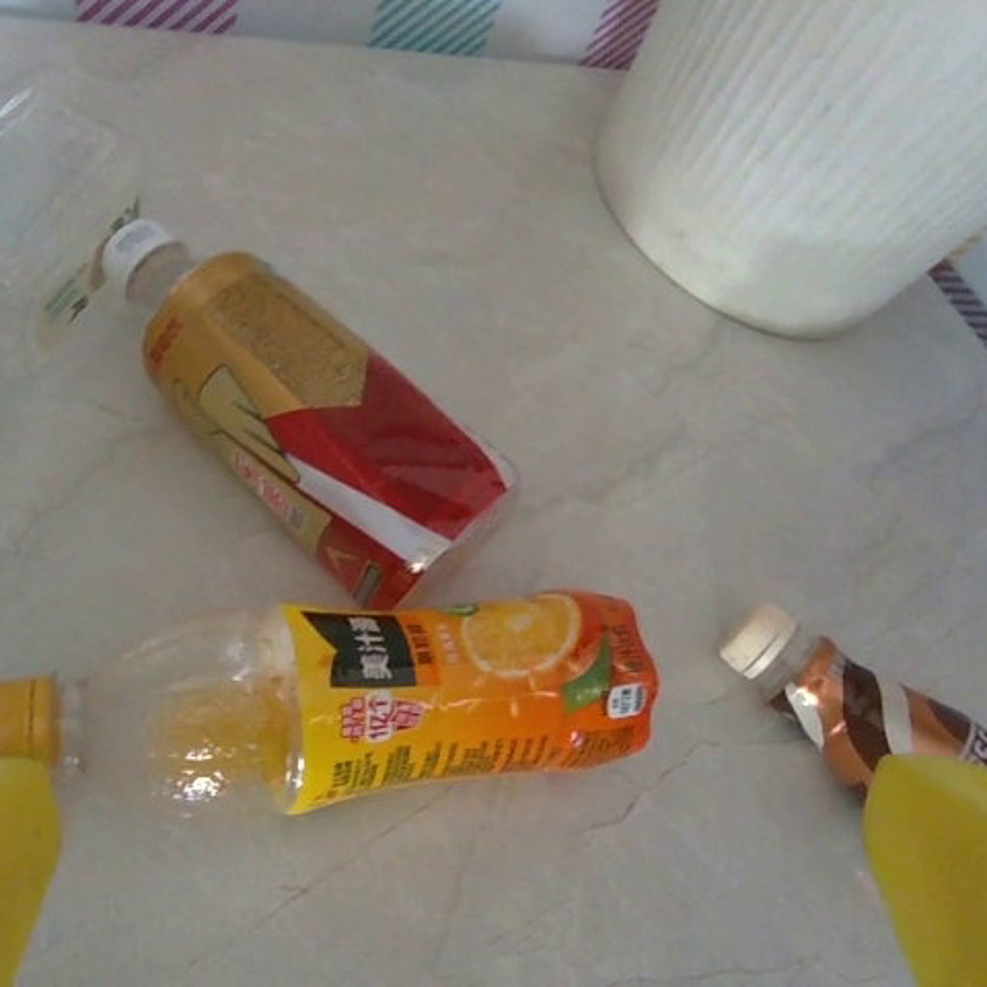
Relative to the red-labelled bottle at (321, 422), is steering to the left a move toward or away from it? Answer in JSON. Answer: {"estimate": "toward"}
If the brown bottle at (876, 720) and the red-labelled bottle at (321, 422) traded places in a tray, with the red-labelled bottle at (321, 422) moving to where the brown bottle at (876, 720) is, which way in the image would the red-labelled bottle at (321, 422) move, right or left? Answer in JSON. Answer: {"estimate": "right"}
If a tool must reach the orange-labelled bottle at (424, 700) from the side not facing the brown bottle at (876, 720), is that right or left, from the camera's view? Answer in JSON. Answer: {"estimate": "left"}
